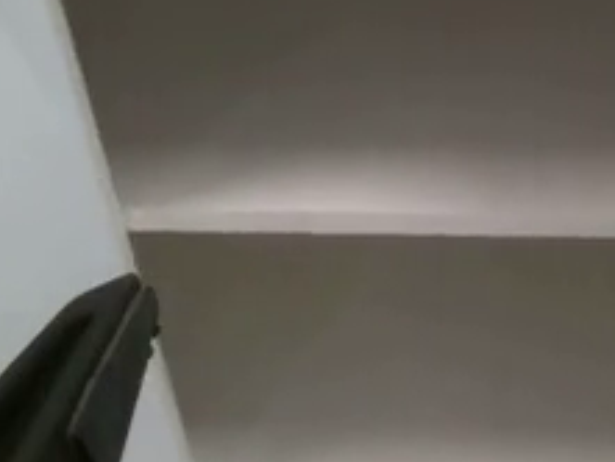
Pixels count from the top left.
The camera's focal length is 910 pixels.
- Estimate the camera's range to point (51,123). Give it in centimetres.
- ~56 centimetres.
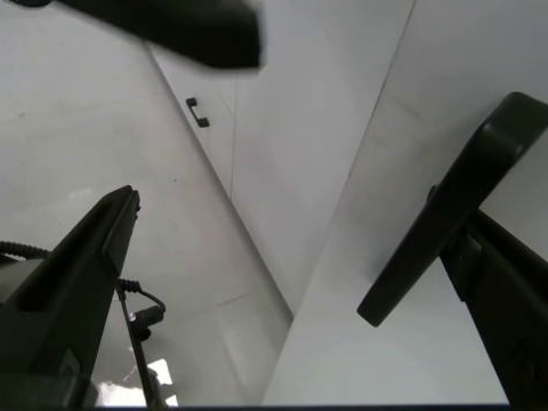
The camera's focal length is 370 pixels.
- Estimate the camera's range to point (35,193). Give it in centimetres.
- ~86 centimetres.
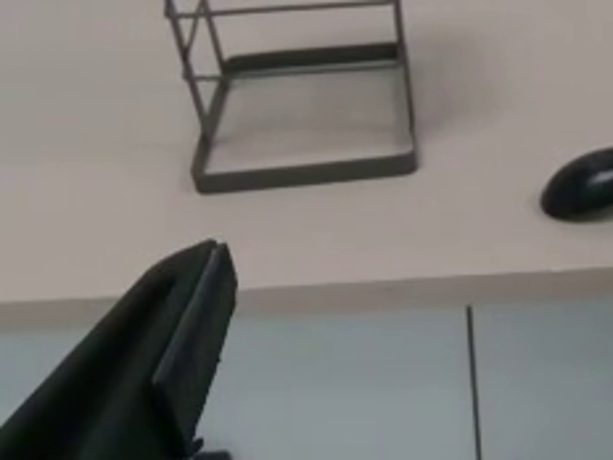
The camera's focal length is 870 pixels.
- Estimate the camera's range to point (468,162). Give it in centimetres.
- ~45 centimetres.
